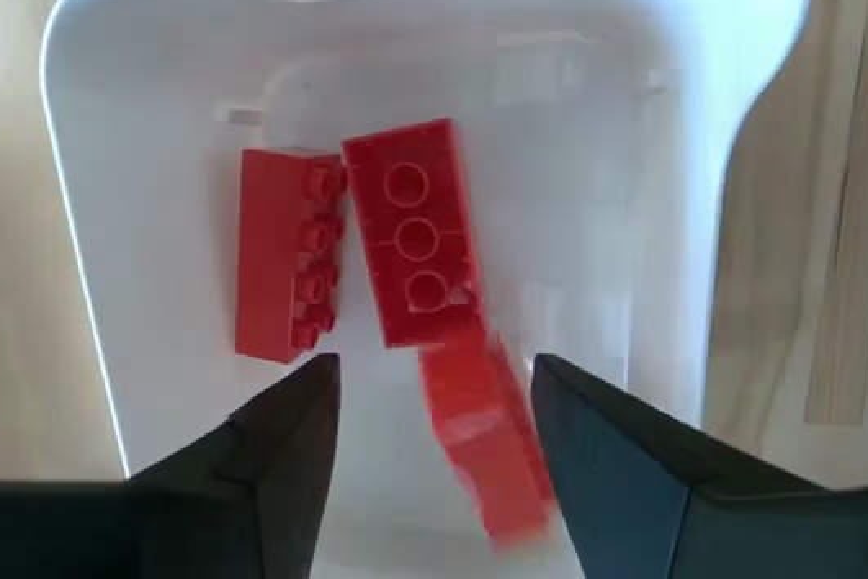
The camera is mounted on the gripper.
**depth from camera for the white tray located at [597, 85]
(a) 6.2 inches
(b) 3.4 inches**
a

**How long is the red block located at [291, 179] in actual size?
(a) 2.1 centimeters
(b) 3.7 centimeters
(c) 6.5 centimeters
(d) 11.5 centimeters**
c

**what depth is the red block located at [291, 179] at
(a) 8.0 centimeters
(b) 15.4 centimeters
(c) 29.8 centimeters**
b

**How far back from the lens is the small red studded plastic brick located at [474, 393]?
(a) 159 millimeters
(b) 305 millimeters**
a

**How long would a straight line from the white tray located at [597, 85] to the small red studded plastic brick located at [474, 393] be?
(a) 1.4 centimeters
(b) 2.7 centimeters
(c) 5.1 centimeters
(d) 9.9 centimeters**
d

